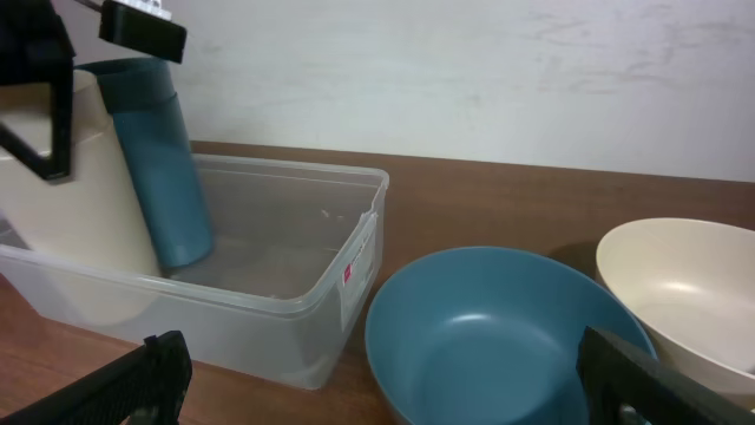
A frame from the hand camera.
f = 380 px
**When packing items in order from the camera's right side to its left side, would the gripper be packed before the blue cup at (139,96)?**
yes

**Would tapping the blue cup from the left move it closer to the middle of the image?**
yes

